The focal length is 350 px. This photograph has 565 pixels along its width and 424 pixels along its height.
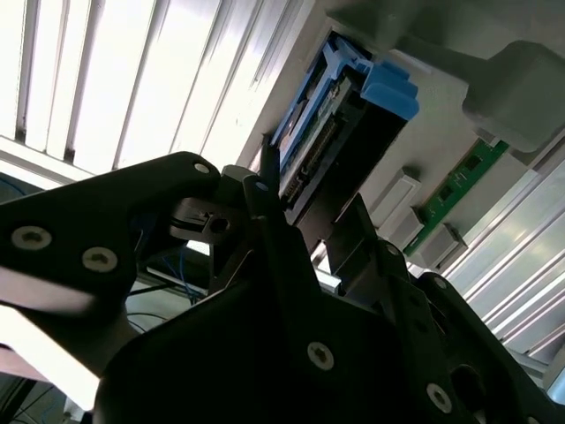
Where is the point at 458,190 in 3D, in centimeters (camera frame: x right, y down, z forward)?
(13.3, -1.5, 26.2)

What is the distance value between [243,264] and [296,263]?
0.018 metres

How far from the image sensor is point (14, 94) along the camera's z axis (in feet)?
0.879

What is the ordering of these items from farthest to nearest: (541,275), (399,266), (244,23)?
(541,275) > (244,23) > (399,266)

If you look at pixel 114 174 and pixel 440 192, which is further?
pixel 440 192

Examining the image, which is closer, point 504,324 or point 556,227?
point 556,227

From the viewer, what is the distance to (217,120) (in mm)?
272

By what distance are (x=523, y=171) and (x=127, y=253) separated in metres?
0.305

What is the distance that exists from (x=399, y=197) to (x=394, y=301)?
204 millimetres

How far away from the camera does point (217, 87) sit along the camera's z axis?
0.849 ft

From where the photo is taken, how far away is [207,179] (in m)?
0.106

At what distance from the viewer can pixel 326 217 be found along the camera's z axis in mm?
130

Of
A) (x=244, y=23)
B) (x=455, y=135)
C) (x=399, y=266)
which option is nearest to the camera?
(x=399, y=266)

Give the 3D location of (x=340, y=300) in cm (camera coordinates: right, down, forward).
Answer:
(1.4, 2.2, 8.6)

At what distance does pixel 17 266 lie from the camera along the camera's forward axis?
6.0 cm

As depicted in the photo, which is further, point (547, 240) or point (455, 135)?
point (547, 240)

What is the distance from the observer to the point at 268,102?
25.6 cm

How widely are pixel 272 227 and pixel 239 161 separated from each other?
0.194 m

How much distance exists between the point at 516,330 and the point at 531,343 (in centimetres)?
3.1

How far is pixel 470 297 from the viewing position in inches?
13.96

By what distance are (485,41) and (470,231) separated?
0.160 metres

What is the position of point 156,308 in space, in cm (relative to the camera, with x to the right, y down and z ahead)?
(-49.5, 39.1, 137.9)

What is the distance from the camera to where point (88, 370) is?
6.1 centimetres
